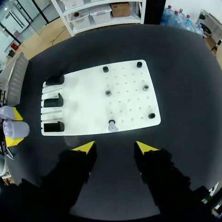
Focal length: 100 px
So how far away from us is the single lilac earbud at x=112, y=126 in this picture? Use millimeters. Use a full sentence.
From where the picture was taken, the single lilac earbud at x=112, y=126 is about 163 millimeters away.

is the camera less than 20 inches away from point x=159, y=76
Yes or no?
Yes

